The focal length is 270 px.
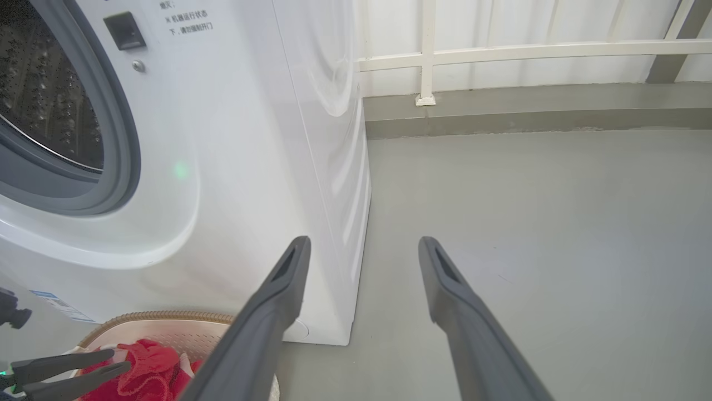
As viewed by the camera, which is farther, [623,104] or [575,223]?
[623,104]

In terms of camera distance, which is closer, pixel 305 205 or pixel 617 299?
pixel 305 205

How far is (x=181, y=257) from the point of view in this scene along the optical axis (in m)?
0.298

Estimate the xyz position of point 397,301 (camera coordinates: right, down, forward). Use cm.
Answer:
(7.3, 17.5, 46.9)

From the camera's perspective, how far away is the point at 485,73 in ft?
3.107

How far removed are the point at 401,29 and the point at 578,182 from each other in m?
0.659

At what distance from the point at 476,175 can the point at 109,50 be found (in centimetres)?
74.8

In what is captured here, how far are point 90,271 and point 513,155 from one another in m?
0.958

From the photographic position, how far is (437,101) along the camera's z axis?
96.7 centimetres

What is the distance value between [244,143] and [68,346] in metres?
0.627

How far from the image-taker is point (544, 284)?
453 millimetres

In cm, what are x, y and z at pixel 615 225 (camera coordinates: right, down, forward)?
(52.4, 5.2, 52.8)

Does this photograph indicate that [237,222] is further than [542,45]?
No

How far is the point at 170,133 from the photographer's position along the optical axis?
21.6 cm

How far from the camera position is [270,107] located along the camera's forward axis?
0.180 metres

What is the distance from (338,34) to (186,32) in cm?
25.5

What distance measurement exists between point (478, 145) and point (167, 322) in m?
0.891

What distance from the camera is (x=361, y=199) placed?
529 mm

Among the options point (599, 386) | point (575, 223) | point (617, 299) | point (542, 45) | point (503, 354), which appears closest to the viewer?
point (503, 354)

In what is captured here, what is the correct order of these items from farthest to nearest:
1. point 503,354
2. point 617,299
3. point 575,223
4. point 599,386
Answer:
point 575,223
point 617,299
point 599,386
point 503,354

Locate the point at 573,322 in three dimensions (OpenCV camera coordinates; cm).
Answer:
(32.8, 18.4, 39.6)

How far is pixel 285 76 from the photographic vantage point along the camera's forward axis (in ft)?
0.650

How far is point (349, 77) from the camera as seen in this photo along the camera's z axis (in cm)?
43.4
